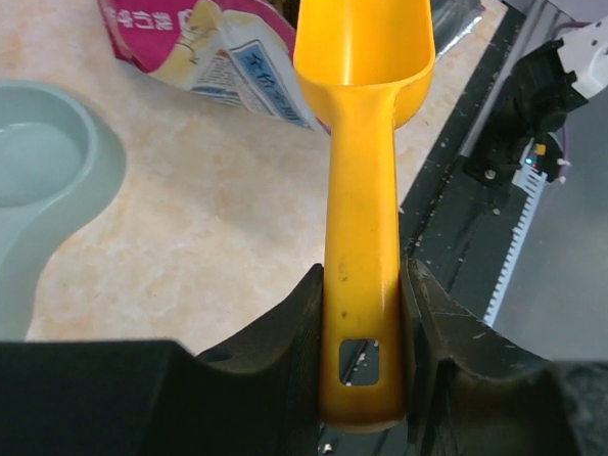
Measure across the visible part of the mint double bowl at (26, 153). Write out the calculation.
Physical size ~ 23.0 cm
Edge pixels: (27, 82), (27, 330)
Size in pixels = 330 - 82 = 248 px
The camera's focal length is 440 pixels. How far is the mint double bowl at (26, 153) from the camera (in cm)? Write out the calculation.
Distance = focal length * physical size / size in pixels = 440 * 23.0 / 248 = 40.8 cm
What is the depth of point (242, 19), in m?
0.31
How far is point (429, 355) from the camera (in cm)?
8.2
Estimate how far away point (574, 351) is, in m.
0.56
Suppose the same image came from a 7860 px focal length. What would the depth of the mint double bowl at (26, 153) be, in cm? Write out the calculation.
Distance = focal length * physical size / size in pixels = 7860 * 23.0 / 248 = 729.0 cm
